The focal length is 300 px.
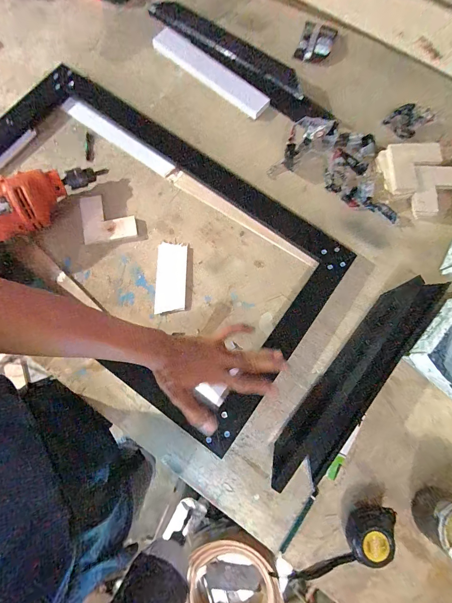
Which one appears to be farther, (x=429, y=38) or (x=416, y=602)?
(x=429, y=38)

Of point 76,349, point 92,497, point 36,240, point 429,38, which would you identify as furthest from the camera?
point 429,38

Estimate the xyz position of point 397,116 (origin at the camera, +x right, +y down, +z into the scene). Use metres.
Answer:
(0.315, -0.339, 0.542)

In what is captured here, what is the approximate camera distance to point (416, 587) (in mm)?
406

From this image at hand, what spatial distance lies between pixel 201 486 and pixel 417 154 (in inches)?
25.77

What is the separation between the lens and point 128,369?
43.1 centimetres

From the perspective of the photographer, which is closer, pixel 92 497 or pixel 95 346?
pixel 95 346

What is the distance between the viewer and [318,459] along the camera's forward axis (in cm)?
41.8

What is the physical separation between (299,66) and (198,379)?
632 millimetres

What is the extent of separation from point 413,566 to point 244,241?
1.780 feet

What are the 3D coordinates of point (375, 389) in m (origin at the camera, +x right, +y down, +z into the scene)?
(0.225, 0.131, 0.443)

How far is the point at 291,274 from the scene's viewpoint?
0.51 m

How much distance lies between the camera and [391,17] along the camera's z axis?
21.97 inches

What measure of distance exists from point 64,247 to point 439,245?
655mm

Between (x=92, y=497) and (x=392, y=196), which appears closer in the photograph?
(x=92, y=497)

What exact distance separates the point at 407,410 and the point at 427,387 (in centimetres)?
4.9

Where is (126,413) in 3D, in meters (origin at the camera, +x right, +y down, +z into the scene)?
(-0.153, 0.172, 0.454)

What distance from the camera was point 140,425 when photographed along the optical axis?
1.480ft

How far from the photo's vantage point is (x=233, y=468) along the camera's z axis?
0.44 m

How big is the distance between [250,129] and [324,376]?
1.576 ft

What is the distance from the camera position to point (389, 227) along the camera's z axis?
0.52m

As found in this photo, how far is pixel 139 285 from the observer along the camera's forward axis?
0.51 m

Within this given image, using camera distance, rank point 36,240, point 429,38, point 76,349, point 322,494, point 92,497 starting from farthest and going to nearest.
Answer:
point 429,38 > point 36,240 > point 322,494 > point 92,497 > point 76,349
